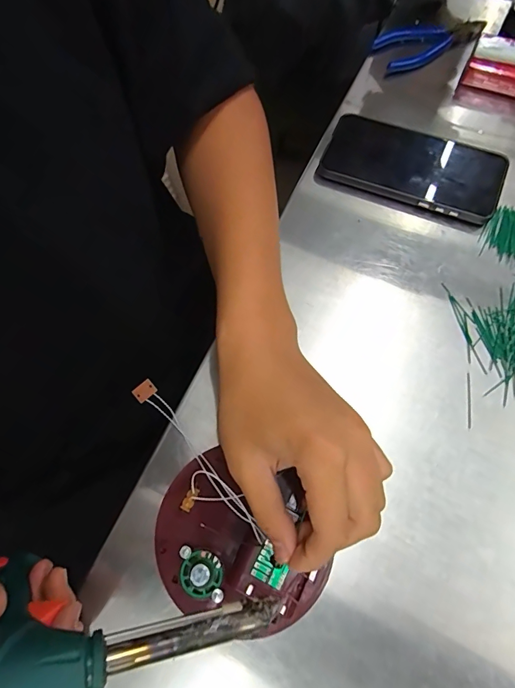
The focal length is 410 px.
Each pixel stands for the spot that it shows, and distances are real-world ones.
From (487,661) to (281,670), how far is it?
0.432ft

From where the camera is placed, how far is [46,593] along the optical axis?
253mm

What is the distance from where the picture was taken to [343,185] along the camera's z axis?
396 mm

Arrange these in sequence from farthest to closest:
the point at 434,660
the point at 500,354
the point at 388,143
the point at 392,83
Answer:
the point at 392,83
the point at 388,143
the point at 500,354
the point at 434,660

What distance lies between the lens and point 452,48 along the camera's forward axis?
18.16 inches

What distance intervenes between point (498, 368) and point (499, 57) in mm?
325

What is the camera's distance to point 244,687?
265 mm

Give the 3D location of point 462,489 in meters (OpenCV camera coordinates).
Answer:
(0.149, 0.106, 0.298)

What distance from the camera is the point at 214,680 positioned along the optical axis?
0.876 ft

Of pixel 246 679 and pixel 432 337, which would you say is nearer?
pixel 246 679

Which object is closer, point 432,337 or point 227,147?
point 227,147

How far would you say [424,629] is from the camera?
10.61 inches

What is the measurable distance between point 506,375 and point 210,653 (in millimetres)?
294

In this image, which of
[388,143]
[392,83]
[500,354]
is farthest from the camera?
[392,83]

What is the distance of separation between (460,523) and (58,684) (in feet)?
0.840

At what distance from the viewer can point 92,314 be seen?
0.367 meters

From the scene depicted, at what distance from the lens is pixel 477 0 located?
1.594ft

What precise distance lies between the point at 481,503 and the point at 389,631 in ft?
0.355

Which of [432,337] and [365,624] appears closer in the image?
[365,624]

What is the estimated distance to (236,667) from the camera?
0.883 ft

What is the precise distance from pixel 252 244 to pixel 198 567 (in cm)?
22.1

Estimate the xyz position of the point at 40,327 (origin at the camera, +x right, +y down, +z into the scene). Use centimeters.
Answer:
(-19.0, -1.5, 36.1)

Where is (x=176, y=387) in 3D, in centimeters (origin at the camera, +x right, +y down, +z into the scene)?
(-7.4, 4.0, 37.9)
